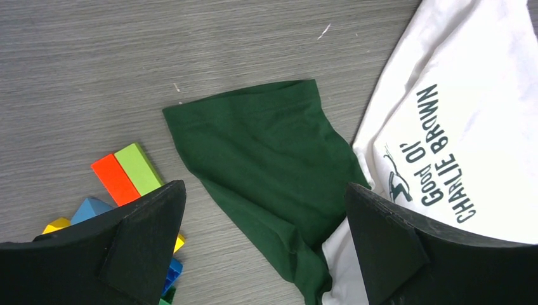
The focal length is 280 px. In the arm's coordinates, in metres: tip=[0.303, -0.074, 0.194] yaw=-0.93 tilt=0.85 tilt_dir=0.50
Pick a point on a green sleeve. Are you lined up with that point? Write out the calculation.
Green sleeve: pixel (266, 152)
Spot straight below the gripper: (241, 165)
Gap right in the picture ≈ 0.029 m
Gap up in the picture ≈ 0.014 m
Picture right, in the arm's axes = (cos(yaw), sin(yaw)) = (cos(-0.93), sin(-0.93)) = (0.598, -0.802)
Picture up, in the arm's axes = (-sin(yaw), cos(yaw)) = (0.802, 0.598)
Move = gap right * picture right + gap up * picture up = 0.029 * (0.598, -0.802) + 0.014 * (0.802, 0.598) = (0.029, -0.015) m
Goal = tip + move = (0.303, -0.074) + (0.029, -0.015) = (0.332, -0.089) m
Length of the move = sqrt(0.029^2 + (-0.015)^2) = 0.033 m
Lined up (within 0.02 m)? 0.033 >= 0.02, so no
